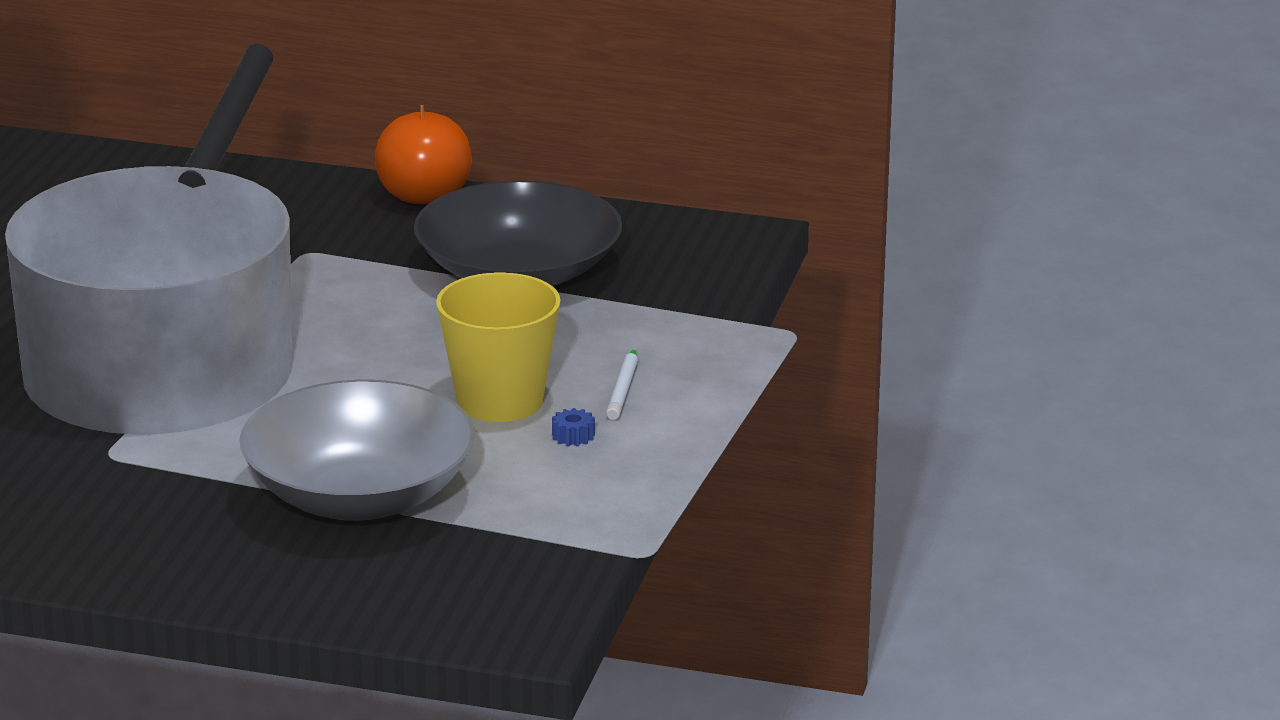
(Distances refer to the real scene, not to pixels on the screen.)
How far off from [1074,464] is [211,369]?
144.2 cm

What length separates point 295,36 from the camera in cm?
307.5

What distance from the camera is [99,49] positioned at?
3.134 metres

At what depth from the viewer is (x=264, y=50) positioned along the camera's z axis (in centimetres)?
265.3

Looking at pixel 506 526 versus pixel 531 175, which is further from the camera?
pixel 531 175

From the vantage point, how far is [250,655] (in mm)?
2196

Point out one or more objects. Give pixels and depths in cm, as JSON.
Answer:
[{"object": "cup", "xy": [499, 342], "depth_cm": 238.8}, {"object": "pen", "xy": [622, 385], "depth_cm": 246.0}]

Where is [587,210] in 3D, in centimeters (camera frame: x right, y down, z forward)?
(-4.1, -11.6, 267.3)

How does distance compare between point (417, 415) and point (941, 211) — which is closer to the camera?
point (417, 415)

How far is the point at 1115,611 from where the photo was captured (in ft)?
11.071

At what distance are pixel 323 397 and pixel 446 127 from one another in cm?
39.5

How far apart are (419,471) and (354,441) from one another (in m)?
0.057

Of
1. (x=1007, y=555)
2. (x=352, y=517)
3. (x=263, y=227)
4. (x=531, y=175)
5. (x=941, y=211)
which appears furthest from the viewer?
(x=941, y=211)

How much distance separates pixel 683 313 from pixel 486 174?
0.554 metres

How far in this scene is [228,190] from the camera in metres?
2.524

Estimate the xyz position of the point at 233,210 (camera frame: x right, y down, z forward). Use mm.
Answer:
(-298, -110, 2529)

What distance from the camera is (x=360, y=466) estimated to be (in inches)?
93.20

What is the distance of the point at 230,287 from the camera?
238.4 cm
